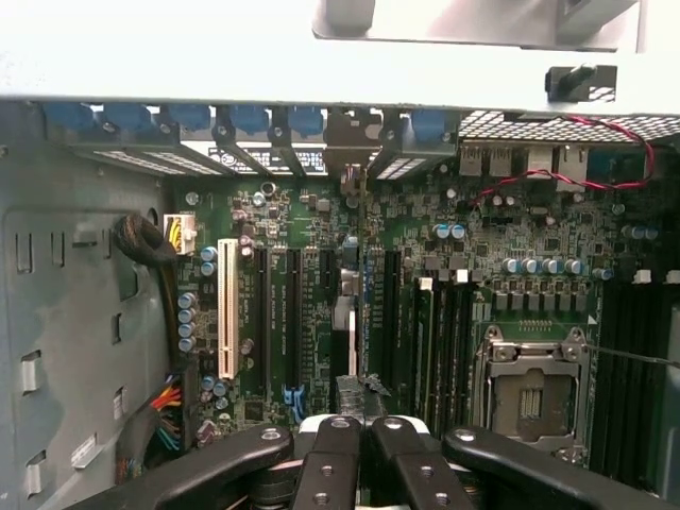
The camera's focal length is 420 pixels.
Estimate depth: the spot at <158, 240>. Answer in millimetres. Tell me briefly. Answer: Measured from the camera, the spot at <158, 240> is 227 mm away.
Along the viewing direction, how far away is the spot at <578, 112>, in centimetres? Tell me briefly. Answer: The spot at <578, 112> has a depth from the camera of 11.5 cm.
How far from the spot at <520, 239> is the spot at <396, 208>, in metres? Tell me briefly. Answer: The 3D distance between the spot at <396, 208> and the spot at <520, 239> comes to 0.082 m.
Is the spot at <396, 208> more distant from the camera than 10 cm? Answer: yes
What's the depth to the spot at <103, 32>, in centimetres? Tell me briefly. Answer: The camera is separated from the spot at <103, 32> by 10.8 cm.
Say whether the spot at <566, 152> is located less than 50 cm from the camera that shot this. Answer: yes
